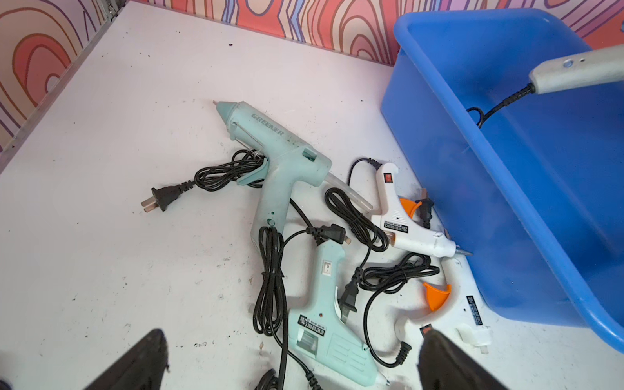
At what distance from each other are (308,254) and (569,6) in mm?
565

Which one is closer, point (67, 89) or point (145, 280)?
point (145, 280)

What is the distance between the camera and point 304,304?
0.952 feet

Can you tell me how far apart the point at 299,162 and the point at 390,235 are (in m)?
0.140

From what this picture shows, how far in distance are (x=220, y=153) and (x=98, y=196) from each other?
0.150 meters

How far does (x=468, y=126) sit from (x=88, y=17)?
0.609m

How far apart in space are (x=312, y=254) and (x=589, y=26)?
1.952ft

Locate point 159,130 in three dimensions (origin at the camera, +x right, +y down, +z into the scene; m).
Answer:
(-0.210, -0.082, 0.345)

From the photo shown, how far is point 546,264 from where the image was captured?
0.252 meters

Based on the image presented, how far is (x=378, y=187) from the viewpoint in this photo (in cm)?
37.4

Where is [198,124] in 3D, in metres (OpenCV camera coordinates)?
(-0.163, -0.094, 0.363)

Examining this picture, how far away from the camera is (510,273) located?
0.292 meters

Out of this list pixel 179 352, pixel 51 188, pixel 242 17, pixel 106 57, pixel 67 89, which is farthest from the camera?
pixel 242 17

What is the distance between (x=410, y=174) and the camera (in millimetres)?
406

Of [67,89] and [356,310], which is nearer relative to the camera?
[356,310]

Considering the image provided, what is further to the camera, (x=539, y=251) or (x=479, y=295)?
(x=479, y=295)

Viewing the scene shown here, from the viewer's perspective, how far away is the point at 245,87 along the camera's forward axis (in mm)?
413

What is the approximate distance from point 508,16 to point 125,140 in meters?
0.579

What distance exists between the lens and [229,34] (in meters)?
0.459

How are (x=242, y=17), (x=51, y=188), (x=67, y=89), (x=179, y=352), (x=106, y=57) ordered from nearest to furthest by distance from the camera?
(x=179, y=352), (x=51, y=188), (x=67, y=89), (x=106, y=57), (x=242, y=17)

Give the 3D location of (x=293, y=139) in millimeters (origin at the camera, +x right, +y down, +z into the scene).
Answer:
(-24, -65, 329)

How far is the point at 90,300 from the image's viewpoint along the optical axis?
0.800ft

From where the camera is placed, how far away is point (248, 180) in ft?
1.052
